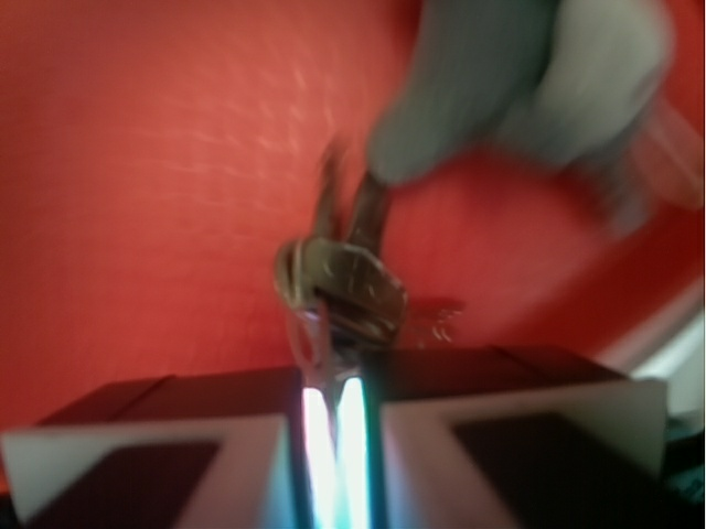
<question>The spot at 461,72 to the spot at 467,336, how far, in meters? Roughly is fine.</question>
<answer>0.07 meters</answer>
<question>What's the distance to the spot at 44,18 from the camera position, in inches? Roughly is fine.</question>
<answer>4 inches</answer>
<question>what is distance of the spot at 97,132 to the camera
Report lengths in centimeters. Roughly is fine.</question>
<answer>10 centimeters</answer>
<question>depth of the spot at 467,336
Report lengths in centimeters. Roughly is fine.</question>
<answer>11 centimeters</answer>
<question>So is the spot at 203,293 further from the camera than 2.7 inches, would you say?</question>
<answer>yep</answer>
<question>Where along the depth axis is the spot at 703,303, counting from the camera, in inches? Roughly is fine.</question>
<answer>4 inches</answer>
